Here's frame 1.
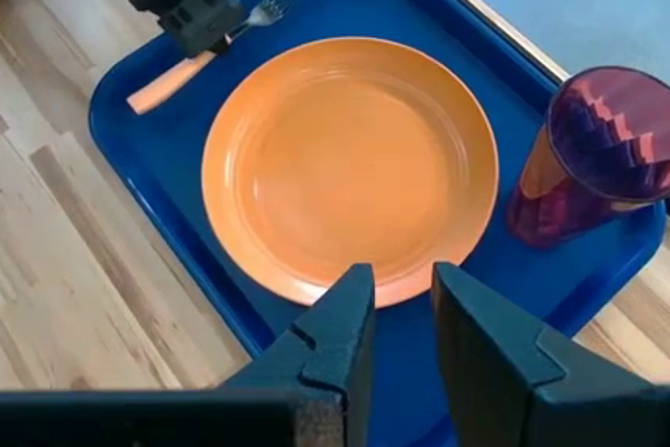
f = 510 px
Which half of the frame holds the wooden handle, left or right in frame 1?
Left

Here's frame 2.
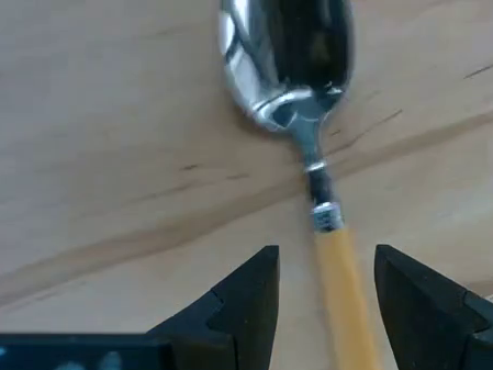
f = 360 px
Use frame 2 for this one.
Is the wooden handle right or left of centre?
Right

